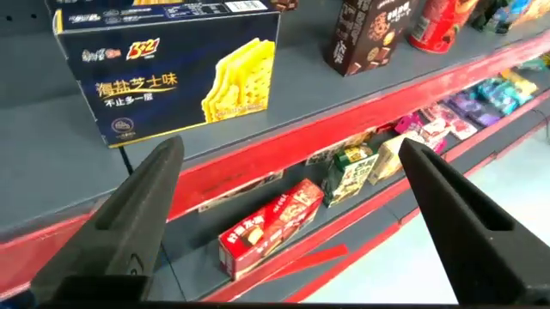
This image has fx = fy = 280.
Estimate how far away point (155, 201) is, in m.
0.091
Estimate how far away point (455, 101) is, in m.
0.998
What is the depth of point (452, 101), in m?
0.996
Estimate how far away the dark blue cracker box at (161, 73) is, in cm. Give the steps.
Actual size ~ 15.2 cm
Endpoints: (74, 78), (272, 67)
Size in pixels = sqrt((272 - 74)**2 + (78 - 67)**2) = 198 px
Distance from the camera = focal length * actual size / size in pixels = 280 * 15.2 / 198 = 21.5 cm
